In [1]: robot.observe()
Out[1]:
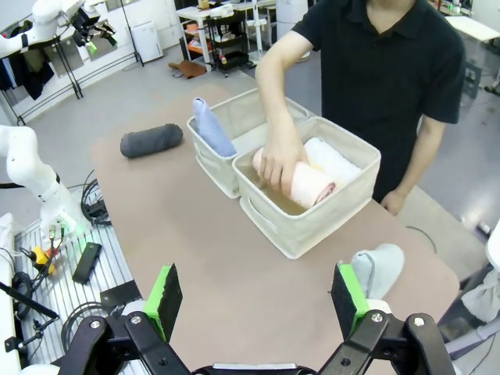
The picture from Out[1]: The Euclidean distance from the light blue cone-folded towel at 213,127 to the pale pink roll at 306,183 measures 303 millimetres.
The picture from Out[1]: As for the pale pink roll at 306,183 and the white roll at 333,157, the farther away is the white roll.
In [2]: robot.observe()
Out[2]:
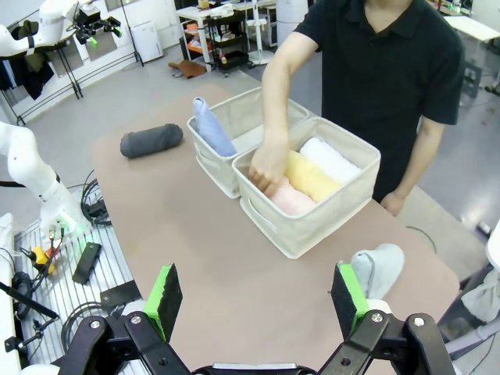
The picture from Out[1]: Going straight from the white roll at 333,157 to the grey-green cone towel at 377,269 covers 356 millimetres.
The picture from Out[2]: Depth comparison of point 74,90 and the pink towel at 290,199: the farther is point 74,90.
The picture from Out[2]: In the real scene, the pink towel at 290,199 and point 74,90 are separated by 3967 millimetres, point to point.
